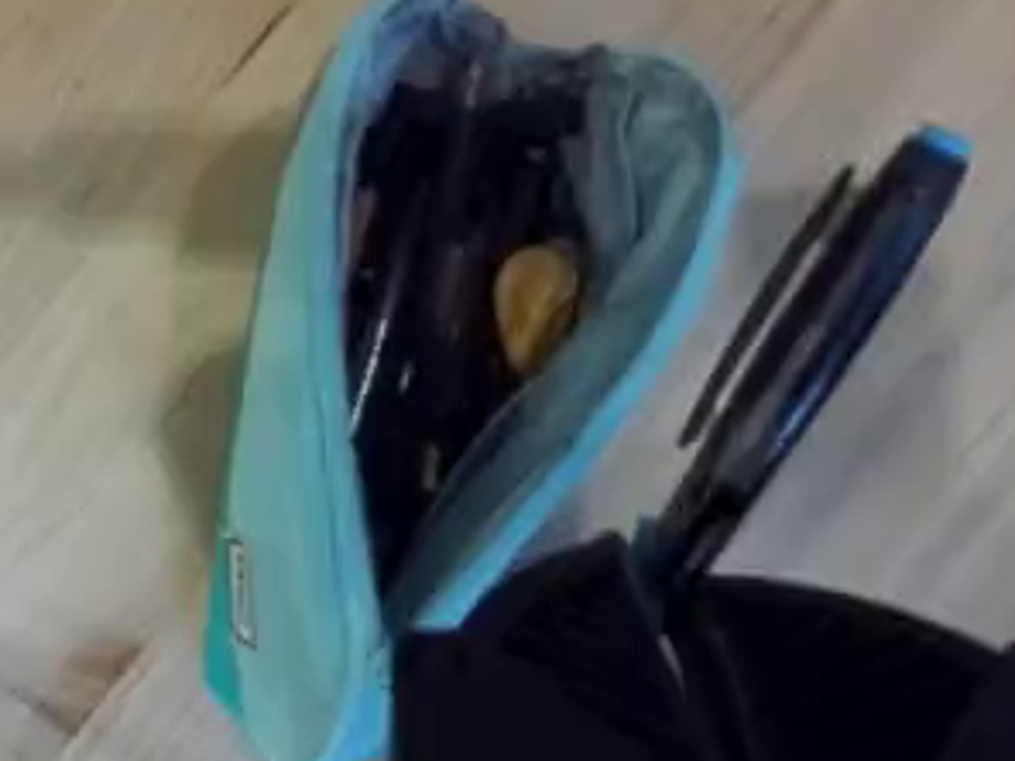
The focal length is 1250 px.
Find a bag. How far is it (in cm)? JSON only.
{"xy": [306, 622], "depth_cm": 33.7}
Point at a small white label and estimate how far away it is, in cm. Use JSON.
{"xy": [238, 553], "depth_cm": 37.3}
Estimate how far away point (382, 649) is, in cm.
32.3
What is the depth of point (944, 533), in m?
0.440
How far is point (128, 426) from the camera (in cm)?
40.3
